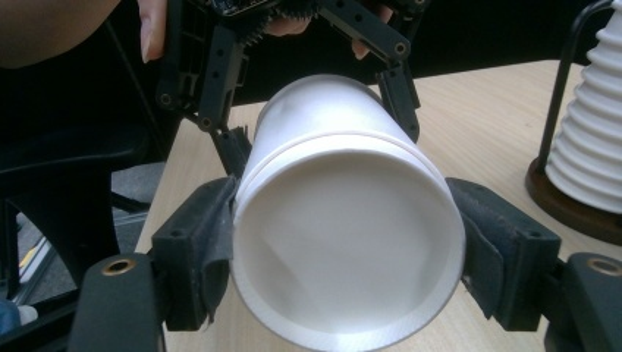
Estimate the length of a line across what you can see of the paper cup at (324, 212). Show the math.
Real span ~ 5.3 cm
Endpoints: (235, 207), (461, 220)
Span in the image = sqrt((461 - 235)**2 + (220 - 207)**2) = 226 px
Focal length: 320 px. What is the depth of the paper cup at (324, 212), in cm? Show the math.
Distance = focal length * real span / span in the image = 320 * 5.3 / 226 = 7.5 cm
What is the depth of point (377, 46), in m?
0.14
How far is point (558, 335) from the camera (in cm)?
6.4
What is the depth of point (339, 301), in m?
0.08
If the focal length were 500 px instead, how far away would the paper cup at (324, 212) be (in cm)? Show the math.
Distance = focal length * real span / span in the image = 500 * 5.3 / 226 = 11.7 cm
